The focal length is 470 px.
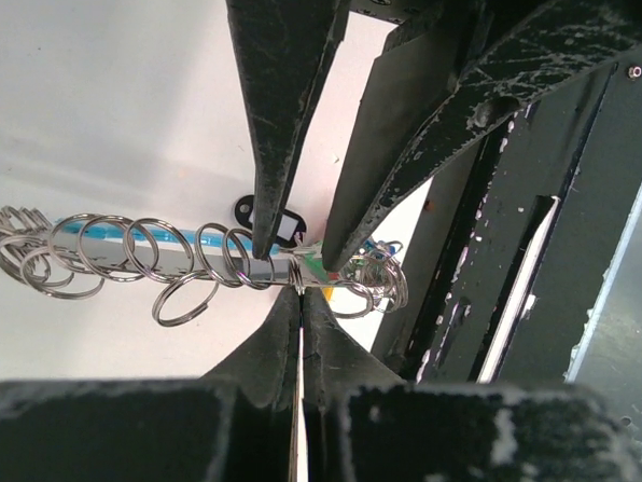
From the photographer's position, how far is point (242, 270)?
0.153 meters

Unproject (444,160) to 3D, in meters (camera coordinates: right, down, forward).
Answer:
(0.029, -0.019, 0.111)

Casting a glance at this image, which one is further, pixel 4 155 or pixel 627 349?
pixel 627 349

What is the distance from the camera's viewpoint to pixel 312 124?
1.008 ft

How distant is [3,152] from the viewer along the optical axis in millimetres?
271

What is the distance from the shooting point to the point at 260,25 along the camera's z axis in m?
0.080

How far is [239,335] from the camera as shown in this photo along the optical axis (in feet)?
1.033

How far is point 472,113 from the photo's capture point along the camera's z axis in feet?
0.318

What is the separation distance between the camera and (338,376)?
3.07 inches

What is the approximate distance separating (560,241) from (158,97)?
301 mm

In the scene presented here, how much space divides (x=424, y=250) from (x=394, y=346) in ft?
0.246

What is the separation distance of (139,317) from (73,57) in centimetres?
16.5

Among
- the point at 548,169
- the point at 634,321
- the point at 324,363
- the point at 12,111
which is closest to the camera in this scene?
the point at 324,363

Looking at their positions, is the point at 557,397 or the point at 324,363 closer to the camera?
the point at 557,397

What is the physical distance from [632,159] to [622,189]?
0.078 ft

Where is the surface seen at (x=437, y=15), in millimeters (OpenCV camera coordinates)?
(26, -51, 105)

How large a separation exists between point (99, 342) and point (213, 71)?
188 millimetres

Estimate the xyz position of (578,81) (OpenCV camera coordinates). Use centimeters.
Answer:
(18.6, -11.5, 33.8)

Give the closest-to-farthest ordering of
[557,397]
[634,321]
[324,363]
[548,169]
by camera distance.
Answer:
[557,397], [324,363], [548,169], [634,321]

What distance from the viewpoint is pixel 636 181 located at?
14.07 inches

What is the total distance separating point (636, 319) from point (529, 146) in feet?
0.555

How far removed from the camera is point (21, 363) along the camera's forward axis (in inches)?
11.33

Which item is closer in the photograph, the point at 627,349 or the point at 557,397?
the point at 557,397
